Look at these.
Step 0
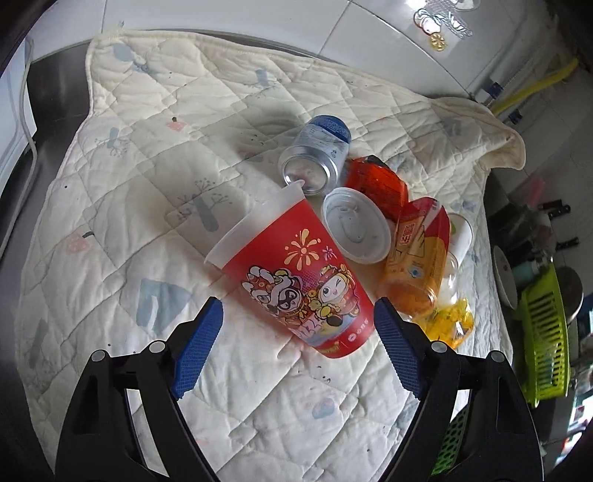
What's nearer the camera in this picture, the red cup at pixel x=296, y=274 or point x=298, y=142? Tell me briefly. It looks like the red cup at pixel x=296, y=274 is nearer.
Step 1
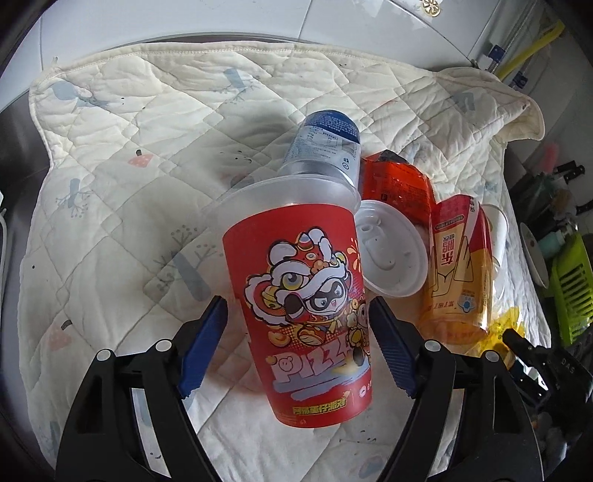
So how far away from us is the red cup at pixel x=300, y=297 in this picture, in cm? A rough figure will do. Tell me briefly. Estimated at 9 centimetres.
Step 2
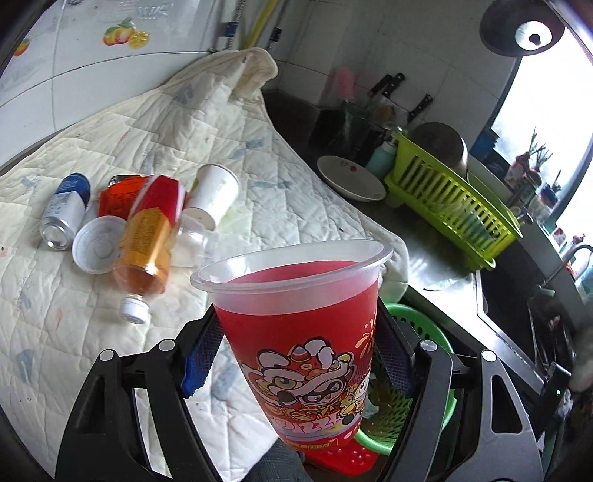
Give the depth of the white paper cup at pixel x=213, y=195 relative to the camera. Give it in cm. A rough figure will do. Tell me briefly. That's 29 centimetres.
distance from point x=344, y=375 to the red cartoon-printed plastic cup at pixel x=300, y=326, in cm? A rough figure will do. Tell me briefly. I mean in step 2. Somewhere around 3 centimetres.
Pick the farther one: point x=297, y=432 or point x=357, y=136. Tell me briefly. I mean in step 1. Point x=357, y=136.
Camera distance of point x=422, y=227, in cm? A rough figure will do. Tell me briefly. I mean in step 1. About 24 centimetres from the camera.
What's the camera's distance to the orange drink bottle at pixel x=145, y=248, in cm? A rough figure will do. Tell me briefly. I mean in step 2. It's about 19 centimetres away.
